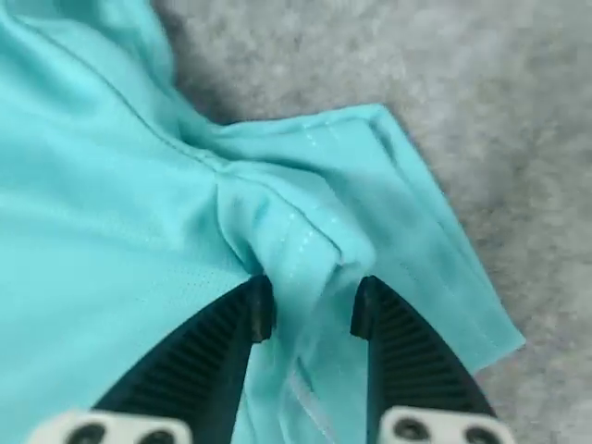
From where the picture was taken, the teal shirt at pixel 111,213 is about 0.129 meters away.
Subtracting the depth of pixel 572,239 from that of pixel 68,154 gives -0.032 meters.
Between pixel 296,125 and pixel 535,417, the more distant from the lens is pixel 535,417.
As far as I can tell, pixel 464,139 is 0.137 meters from the camera.
